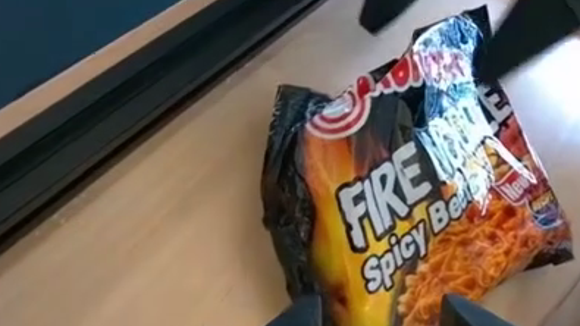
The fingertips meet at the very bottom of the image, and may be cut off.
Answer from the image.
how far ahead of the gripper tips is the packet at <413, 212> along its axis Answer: Approx. 5.4 cm.
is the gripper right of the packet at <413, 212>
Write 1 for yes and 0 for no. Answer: 0
